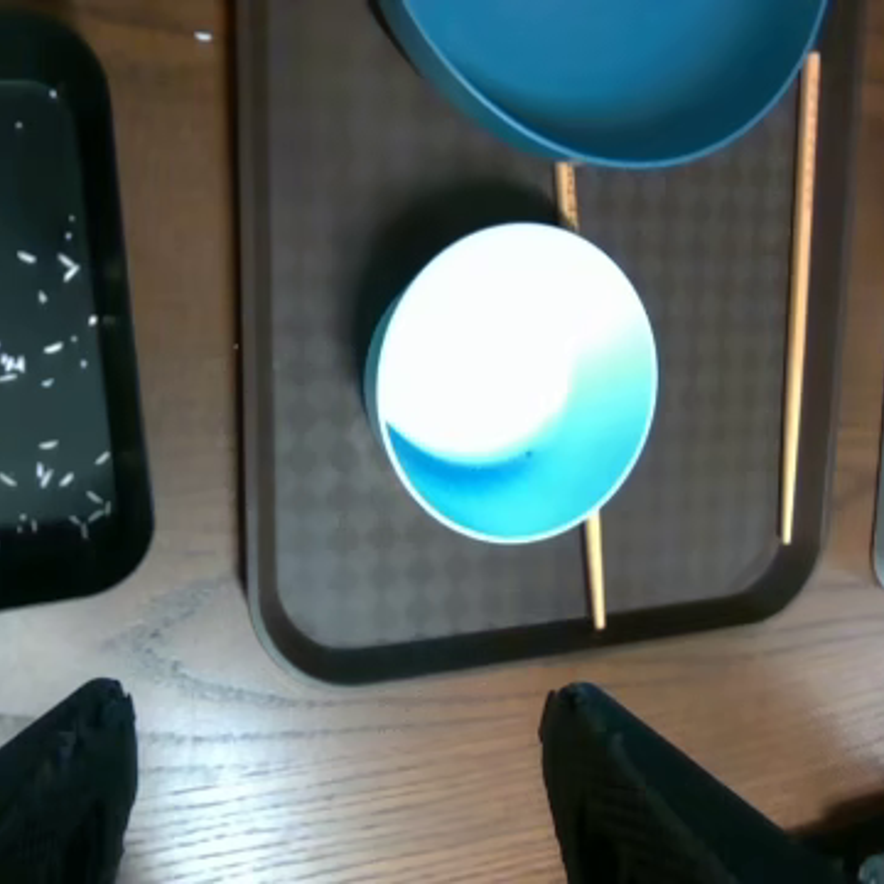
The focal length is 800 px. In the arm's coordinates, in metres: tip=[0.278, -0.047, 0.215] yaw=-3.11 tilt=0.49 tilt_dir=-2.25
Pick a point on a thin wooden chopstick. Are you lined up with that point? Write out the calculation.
Thin wooden chopstick: at (568, 185)
Where the gripper would land: (153, 491)
Gap right in the image ≈ 0.182 m
Gap up in the image ≈ 0.124 m
Image right, in the arm's axes = (cos(yaw), sin(yaw)) = (cos(-3.11), sin(-3.11)) = (-1.000, -0.032)
Image up, in the arm's axes = (-sin(yaw), cos(yaw)) = (0.032, -1.000)
Move = gap right × image right + gap up × image up = 0.182 × (-1.000, -0.032) + 0.124 × (0.032, -1.000) = (-0.178, -0.130) m
Target = tip + move = (0.278, -0.047) + (-0.178, -0.130) = (0.100, -0.177) m
Distance to move = √((-0.178)² + (-0.130)²) = 0.220 m
Lined up (within 0.02 m)? 0.220 ≥ 0.02, so no
